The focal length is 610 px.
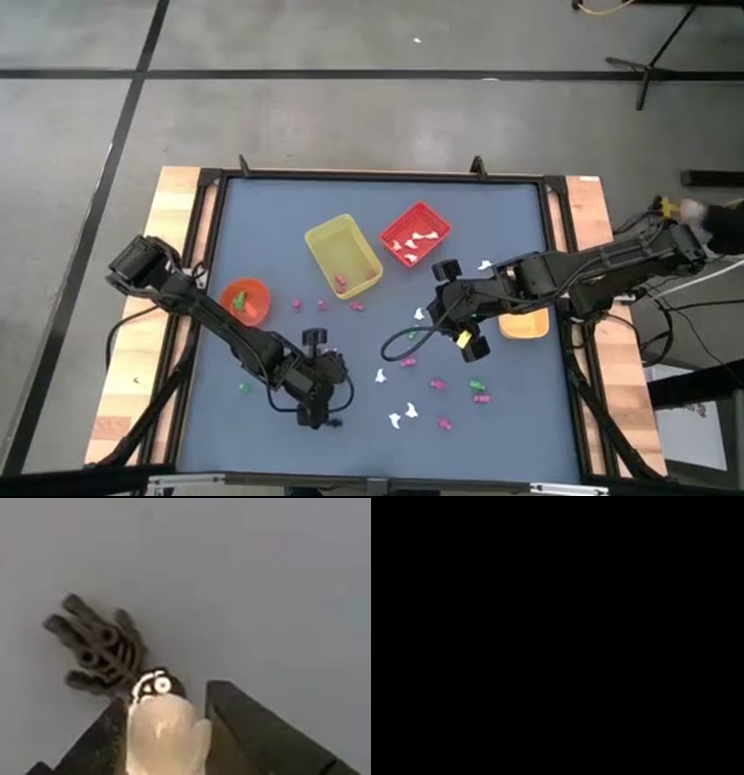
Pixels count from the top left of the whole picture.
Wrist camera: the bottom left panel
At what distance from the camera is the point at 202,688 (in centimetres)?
13.9

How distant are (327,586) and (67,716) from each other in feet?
0.22

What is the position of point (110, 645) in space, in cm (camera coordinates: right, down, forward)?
(-1.6, 0.2, 13.0)

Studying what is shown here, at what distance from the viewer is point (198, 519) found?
0.14 metres

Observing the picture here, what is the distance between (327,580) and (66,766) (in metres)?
0.09

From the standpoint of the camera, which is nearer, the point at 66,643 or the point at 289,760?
the point at 289,760

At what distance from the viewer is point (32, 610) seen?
0.450 feet

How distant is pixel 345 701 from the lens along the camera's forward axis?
142mm

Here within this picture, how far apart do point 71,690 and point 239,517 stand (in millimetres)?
56

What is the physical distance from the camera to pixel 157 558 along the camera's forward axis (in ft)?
0.46

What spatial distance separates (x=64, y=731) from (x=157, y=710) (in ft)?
0.14

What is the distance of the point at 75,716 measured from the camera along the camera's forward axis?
0.14 meters

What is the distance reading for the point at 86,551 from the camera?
0.14m

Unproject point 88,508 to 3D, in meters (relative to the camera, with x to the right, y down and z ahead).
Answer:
(-0.023, -0.031, 0.141)

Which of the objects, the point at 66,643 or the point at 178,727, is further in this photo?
the point at 66,643

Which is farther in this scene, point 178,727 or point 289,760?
point 178,727

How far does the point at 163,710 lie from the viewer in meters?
0.10
